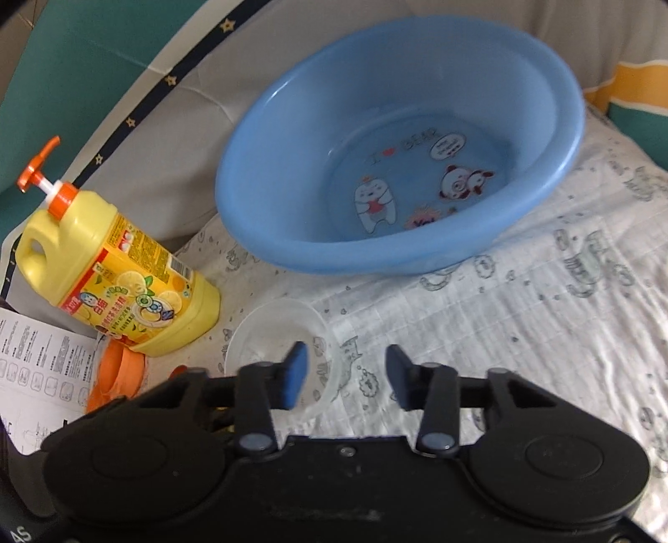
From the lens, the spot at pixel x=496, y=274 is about 192mm away.
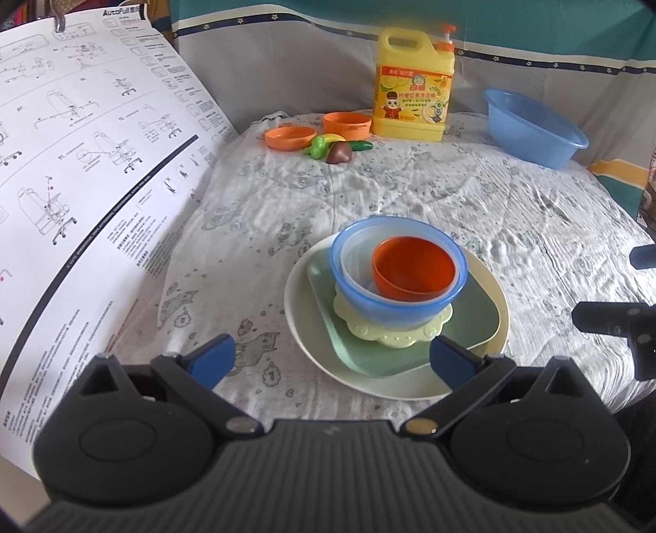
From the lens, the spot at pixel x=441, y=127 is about 538mm away.
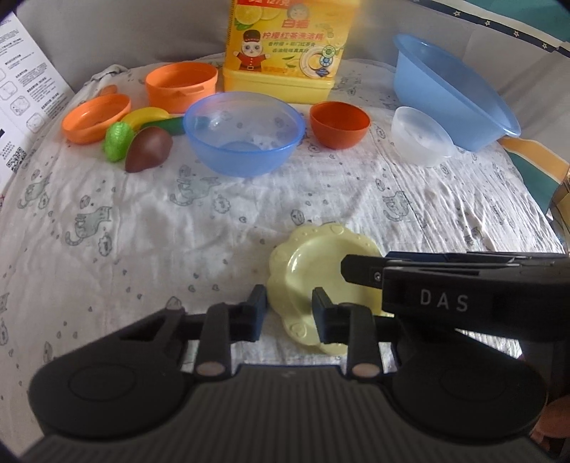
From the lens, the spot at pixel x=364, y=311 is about 96mm away.
